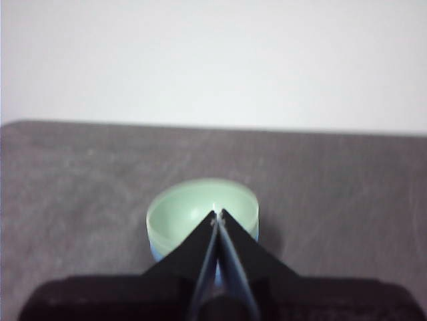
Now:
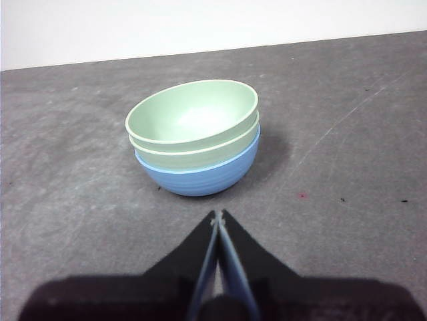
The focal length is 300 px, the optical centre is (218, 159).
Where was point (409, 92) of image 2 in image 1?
[387, 198]
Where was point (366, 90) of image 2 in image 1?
[351, 190]
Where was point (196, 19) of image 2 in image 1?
[207, 101]
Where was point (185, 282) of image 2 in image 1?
on the gripper
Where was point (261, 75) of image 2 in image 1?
[260, 161]
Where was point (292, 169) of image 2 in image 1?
hidden
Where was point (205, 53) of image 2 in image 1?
[212, 129]
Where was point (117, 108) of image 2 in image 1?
[129, 179]
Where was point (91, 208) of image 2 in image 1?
hidden
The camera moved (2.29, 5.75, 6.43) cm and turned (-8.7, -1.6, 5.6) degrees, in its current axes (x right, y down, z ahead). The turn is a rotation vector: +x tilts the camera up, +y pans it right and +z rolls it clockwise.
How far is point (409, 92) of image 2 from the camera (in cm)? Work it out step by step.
Same point in image 1: (387, 198)
Lens distortion: small
With the camera's turn undone = (387, 198) rotated by (8.7, 1.6, -5.6) degrees = (398, 135)
Shift in y = 135 - 92 = 43 px
Pixels from centre = 135 - 159 = -24 px
Depth = (focal length * move down - pixels from centre * move ahead) / shift = (300 * 5.75 - (-24) * 6.43) / 43 = (1725 - (-154.32)) / 43 = 1879.32 / 43 = 43.7 cm
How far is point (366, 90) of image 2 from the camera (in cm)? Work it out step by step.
Same point in image 1: (351, 190)
Lens distortion: small
With the camera's turn undone = (351, 190) rotated by (8.7, 1.6, -5.6) degrees = (361, 131)
Shift in y = 131 - 90 = 41 px
Pixels from centre = 131 - 159 = -28 px
Depth = (focal length * move down - pixels from centre * move ahead) / shift = (300 * 5.75 - (-28) * 6.43) / 41 = (1725 - (-180.04)) / 41 = 1905.04 / 41 = 46.5 cm
